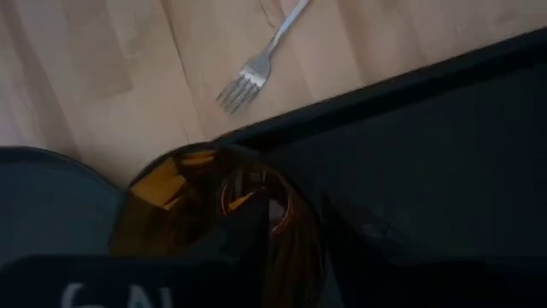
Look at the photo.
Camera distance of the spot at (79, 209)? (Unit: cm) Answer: 23 cm
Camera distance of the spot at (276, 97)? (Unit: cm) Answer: 21 cm
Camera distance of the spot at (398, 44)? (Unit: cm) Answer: 20 cm
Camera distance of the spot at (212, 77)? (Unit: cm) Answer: 22 cm
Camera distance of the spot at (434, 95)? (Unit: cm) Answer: 20 cm
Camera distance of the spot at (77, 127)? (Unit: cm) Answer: 23 cm
